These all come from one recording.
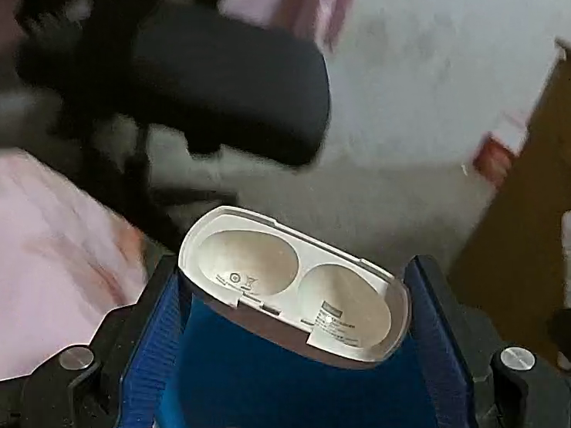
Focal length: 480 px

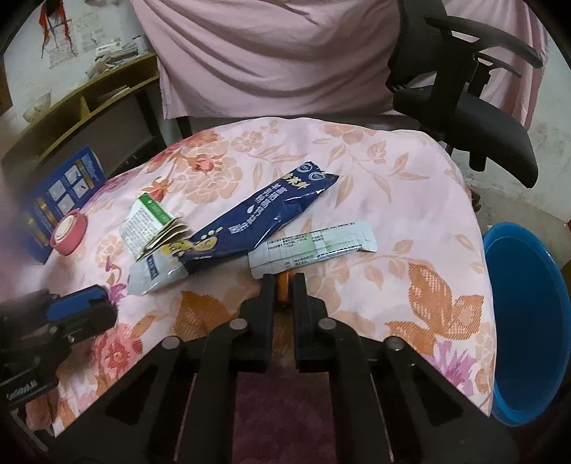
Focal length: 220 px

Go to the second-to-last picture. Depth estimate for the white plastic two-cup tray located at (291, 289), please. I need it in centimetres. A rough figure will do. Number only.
11
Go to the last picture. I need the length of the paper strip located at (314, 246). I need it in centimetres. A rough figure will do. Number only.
8
